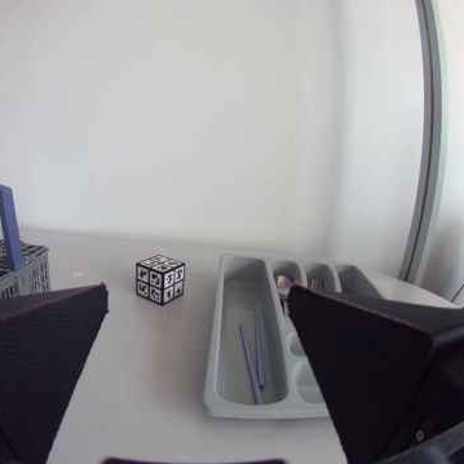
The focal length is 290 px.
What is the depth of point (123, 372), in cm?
30.0
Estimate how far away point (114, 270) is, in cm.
58.3
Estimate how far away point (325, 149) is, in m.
0.77
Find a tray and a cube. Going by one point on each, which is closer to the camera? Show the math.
Tray: pixel (228, 348), depth ≈ 36.4 cm
Cube: pixel (160, 278), depth ≈ 45.8 cm
Depths: 36.4 < 45.8
Answer: tray
